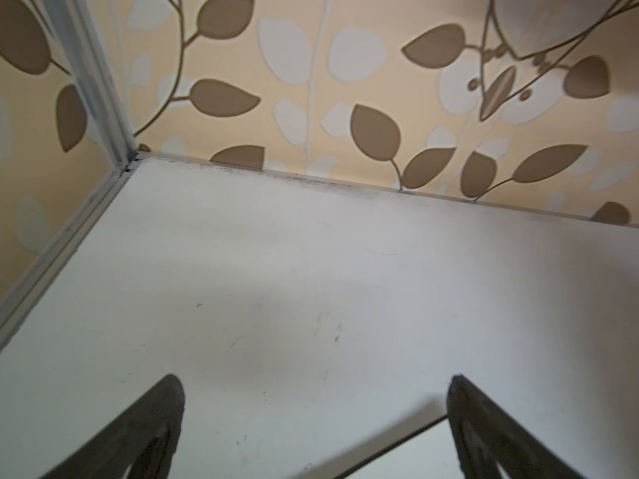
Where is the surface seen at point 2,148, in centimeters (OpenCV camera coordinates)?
(-34.9, -9.4, 29.0)

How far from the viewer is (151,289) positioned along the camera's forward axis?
0.991 feet

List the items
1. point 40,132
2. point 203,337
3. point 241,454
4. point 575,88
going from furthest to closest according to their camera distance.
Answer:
point 575,88 > point 40,132 > point 203,337 > point 241,454

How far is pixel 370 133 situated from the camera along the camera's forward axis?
45.9 centimetres

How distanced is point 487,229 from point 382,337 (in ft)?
0.986

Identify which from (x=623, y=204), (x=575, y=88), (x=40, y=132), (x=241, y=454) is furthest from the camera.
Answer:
(x=623, y=204)

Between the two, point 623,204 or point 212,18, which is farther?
point 623,204

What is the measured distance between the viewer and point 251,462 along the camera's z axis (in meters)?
0.222

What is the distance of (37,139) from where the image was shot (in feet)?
1.079

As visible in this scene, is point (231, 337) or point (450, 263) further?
point (450, 263)

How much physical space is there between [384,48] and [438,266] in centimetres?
30.0

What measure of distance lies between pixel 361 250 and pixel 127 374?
29.8cm

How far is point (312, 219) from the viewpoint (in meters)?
0.418

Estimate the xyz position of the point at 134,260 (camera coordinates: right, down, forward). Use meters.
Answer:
(-0.225, 0.024, 0.323)

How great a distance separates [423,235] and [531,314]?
0.173 m

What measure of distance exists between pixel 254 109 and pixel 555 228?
1.927ft

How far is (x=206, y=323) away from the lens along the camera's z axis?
0.289m

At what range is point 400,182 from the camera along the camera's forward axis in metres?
0.527

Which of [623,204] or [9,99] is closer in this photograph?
[9,99]

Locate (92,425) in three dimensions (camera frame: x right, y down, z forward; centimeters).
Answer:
(-18.9, 14.5, 21.9)

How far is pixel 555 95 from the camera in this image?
0.416 meters

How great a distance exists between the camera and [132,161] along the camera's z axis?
461 millimetres

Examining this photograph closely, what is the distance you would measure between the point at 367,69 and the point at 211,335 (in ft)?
1.286
